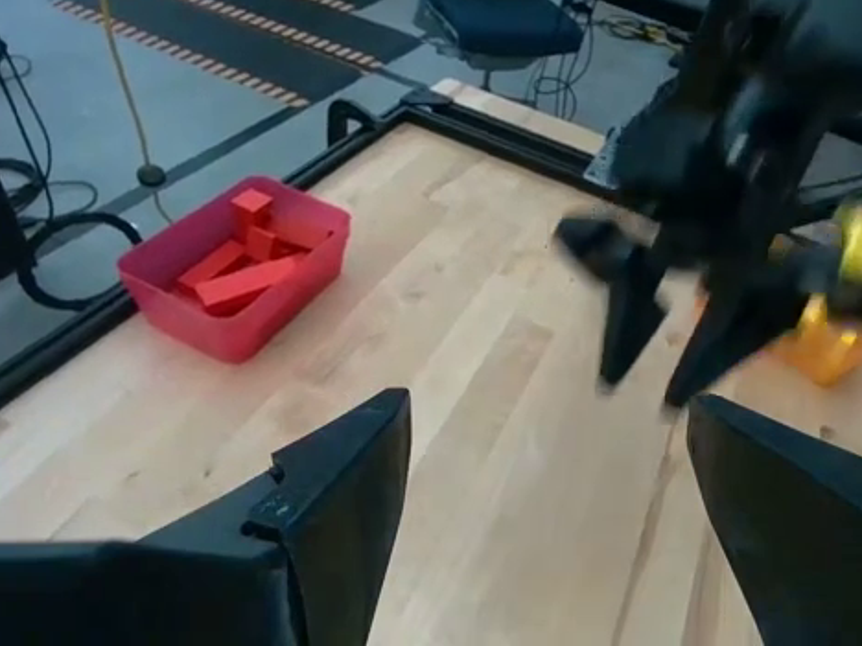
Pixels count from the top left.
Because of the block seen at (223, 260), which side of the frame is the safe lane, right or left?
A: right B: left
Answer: A
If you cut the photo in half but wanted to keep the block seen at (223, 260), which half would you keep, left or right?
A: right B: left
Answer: B
